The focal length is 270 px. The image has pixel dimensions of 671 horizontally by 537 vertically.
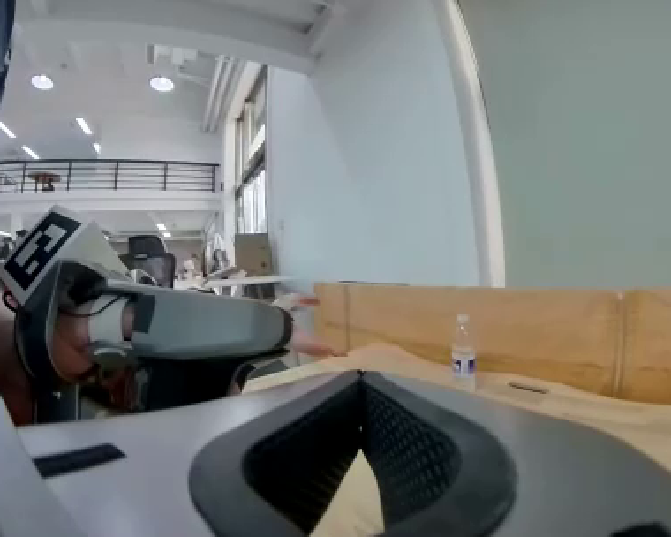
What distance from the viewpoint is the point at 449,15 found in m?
0.886

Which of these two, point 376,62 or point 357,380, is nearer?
point 357,380

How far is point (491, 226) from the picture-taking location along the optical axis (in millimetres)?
894

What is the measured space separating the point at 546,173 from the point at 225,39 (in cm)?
223.7

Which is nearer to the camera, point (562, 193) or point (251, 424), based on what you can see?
point (251, 424)

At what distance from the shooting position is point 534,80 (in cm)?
69.8

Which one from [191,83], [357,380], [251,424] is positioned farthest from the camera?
[191,83]

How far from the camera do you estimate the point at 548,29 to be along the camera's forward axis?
0.588 m

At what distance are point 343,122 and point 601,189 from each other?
1433mm

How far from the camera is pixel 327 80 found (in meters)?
1.691

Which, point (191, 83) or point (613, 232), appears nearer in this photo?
point (613, 232)

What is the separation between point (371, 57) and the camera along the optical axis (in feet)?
4.120

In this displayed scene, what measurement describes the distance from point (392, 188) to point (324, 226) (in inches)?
28.27

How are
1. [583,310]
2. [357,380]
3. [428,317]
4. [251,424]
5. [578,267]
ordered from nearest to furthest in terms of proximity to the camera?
[251,424] → [357,380] → [583,310] → [578,267] → [428,317]

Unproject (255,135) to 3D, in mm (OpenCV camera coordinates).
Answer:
(-1682, -2667, 4992)

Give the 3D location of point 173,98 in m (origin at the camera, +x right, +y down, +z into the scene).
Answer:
(-4.145, -4.111, 5.472)

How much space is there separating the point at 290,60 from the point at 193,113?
5.791 metres

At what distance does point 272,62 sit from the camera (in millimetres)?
1844

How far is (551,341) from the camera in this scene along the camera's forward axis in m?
0.611

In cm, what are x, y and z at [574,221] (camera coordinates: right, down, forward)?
(78.9, -14.4, 67.2)

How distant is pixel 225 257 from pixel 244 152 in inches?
91.85

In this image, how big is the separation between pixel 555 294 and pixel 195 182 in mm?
7526

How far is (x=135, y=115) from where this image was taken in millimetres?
5392
